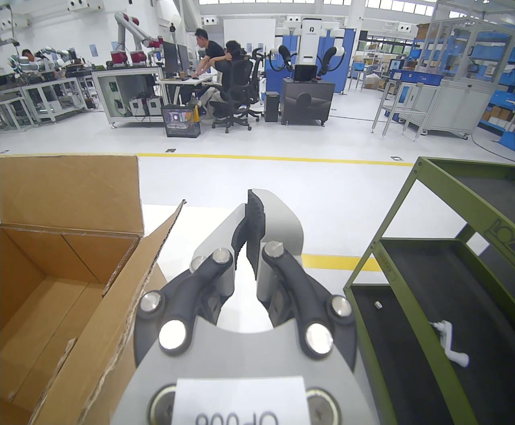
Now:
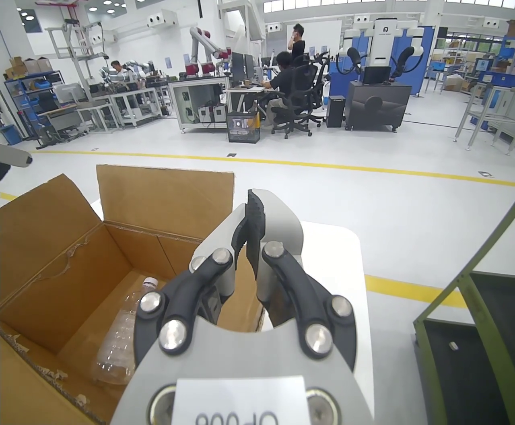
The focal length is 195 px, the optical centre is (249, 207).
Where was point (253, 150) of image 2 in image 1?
[194, 145]
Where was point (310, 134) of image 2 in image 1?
[249, 128]
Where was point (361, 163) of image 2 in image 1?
[297, 154]
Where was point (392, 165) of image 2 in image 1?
[323, 155]
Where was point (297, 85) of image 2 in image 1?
[235, 79]
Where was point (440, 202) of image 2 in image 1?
[362, 184]
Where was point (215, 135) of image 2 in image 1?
[151, 130]
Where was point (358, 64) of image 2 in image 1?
[288, 62]
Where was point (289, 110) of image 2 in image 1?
[229, 104]
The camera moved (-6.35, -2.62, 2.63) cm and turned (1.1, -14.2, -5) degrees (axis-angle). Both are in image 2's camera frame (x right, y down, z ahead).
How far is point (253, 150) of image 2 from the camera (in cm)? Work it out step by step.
Same point in image 1: (194, 145)
Lens distortion: small
Corrected for the turn = (194, 145) rotated by (-1.1, 14.2, 5) degrees = (249, 149)
Disparity in x = 249 - 253 = -4 px, too small to triangulate
Depth by eye ≈ 271.6 cm
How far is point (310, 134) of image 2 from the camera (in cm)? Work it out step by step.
Same point in image 1: (249, 128)
Lens distortion: small
Corrected for the turn = (249, 128) rotated by (-1.1, 14.2, 5) degrees = (305, 132)
Disparity in x = 305 - 310 = -5 px, too small to triangulate
Depth by eye ≈ 300.1 cm
